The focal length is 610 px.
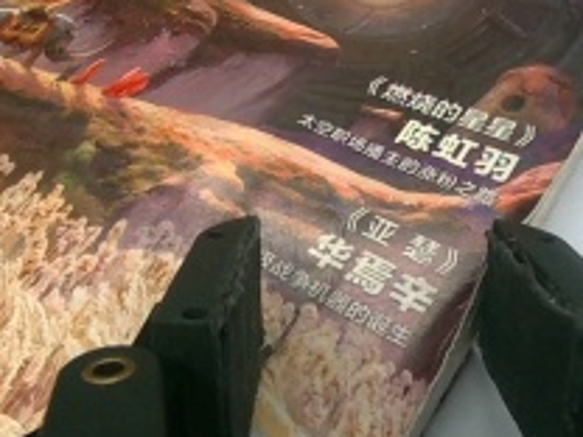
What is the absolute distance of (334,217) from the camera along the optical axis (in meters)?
0.117

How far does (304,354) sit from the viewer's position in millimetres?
102

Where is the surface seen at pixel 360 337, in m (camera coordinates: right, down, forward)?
(0.012, 0.020, 0.102)

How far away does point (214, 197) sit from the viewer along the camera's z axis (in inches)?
4.90

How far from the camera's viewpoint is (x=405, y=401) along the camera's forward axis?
0.308ft

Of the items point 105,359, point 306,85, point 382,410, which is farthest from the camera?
point 306,85

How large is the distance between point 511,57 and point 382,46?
29 millimetres

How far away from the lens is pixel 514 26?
0.140 meters

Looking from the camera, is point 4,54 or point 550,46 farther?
point 4,54

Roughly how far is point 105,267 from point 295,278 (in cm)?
3.7

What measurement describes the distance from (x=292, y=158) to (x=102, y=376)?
0.071 m

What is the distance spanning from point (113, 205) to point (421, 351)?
0.223 feet

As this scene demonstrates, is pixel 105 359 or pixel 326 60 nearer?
pixel 105 359

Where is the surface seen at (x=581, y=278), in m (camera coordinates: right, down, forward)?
(0.036, 0.008, 0.074)

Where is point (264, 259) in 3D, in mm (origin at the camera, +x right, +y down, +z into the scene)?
(-5, 8, 114)

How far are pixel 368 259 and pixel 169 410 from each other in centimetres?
5.2

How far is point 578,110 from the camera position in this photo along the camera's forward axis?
122 mm

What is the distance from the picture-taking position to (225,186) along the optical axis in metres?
0.126

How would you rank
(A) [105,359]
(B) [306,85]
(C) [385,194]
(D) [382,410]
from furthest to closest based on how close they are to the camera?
(B) [306,85], (C) [385,194], (D) [382,410], (A) [105,359]

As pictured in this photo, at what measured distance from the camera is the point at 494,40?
13.8 cm

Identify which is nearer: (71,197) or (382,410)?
(382,410)

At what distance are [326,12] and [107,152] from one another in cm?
6.3

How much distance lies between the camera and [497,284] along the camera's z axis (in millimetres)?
86
